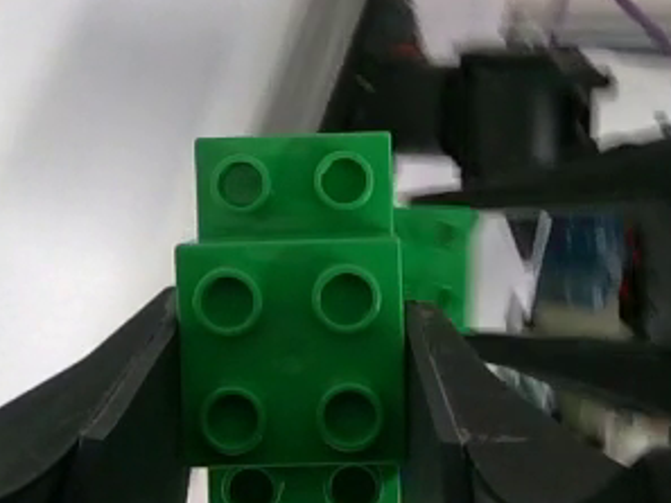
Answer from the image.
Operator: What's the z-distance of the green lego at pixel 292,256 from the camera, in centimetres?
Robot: Maybe 12.7 centimetres.
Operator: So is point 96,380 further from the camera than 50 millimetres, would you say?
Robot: yes
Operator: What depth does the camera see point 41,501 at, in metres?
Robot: It's about 0.069 metres away.
